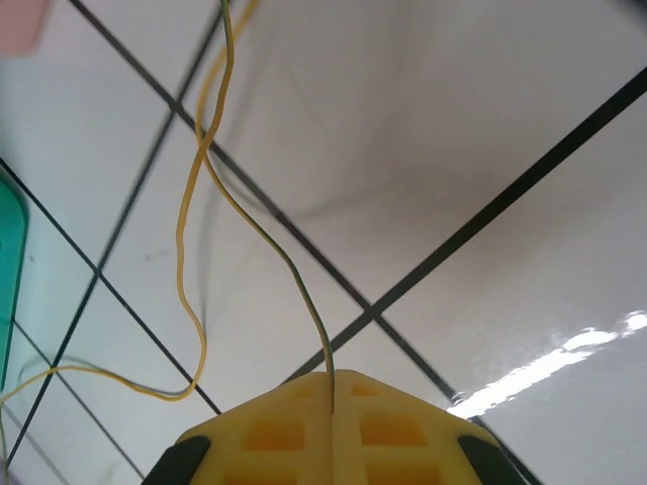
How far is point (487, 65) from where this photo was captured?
0.096m

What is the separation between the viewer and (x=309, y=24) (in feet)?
0.368

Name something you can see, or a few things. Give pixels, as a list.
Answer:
- yellow-green cable (308, 303)

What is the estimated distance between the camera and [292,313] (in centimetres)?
14.7

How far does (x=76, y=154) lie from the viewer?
174 millimetres

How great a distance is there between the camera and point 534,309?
0.108 metres

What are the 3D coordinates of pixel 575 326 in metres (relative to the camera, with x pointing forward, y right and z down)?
(0.105, 0.067, 0.021)

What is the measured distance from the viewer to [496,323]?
114mm

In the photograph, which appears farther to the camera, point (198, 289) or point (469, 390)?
point (198, 289)

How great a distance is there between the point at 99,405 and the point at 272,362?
0.468ft

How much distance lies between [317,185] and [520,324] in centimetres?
7.2

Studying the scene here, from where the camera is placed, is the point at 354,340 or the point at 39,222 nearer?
the point at 354,340

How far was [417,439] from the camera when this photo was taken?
69 mm

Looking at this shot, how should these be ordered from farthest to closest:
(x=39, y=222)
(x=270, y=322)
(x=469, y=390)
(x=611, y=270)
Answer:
1. (x=39, y=222)
2. (x=270, y=322)
3. (x=469, y=390)
4. (x=611, y=270)

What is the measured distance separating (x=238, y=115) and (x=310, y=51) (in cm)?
3.3

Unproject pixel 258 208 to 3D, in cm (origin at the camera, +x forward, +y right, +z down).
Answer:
(13.9, -2.3, -1.3)

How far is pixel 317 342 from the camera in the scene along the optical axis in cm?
14.5
